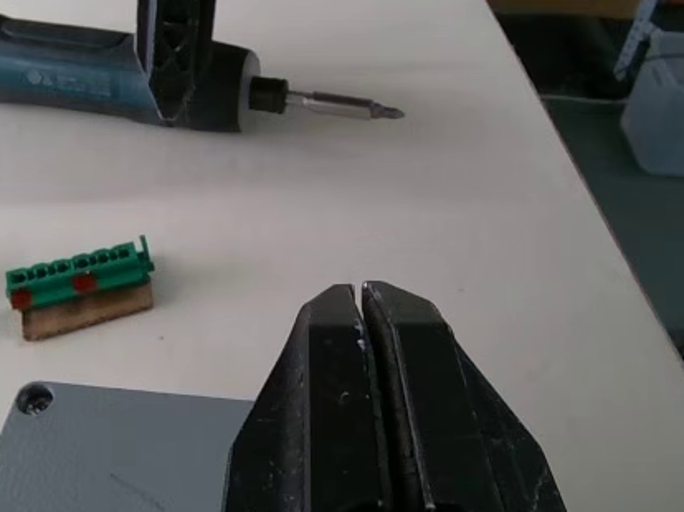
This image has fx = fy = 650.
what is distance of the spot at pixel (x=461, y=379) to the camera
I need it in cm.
around 7.0 centimetres

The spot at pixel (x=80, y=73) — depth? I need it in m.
around 0.267 metres

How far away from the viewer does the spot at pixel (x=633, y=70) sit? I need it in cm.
around 135.3 centimetres

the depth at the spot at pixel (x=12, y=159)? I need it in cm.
around 27.0 centimetres

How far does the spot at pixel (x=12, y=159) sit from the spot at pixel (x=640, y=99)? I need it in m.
around 1.249 metres

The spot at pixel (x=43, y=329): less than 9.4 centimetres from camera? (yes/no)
no

